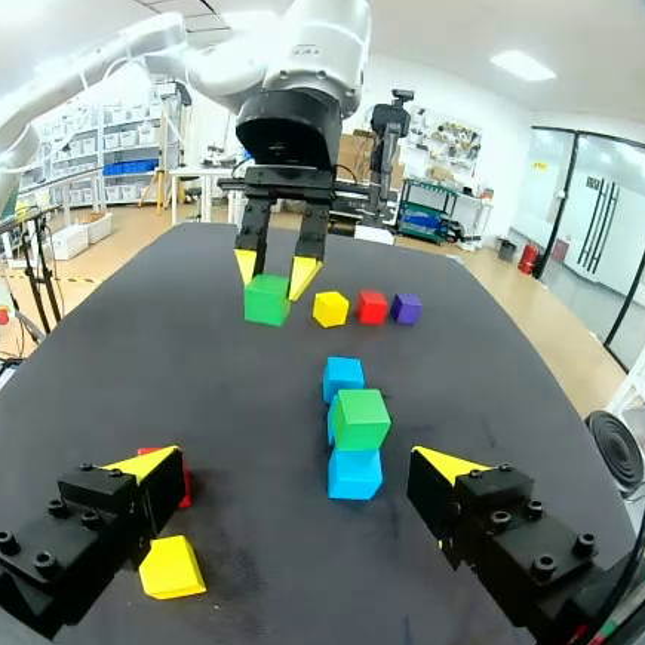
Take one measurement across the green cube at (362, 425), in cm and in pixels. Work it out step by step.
Physical span ≈ 3.9 cm
Edges: (362, 390), (362, 450)
Apparent span = 450 − 390 = 60 px
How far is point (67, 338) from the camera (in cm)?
28.6
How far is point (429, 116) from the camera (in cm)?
321.5
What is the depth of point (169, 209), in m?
3.66
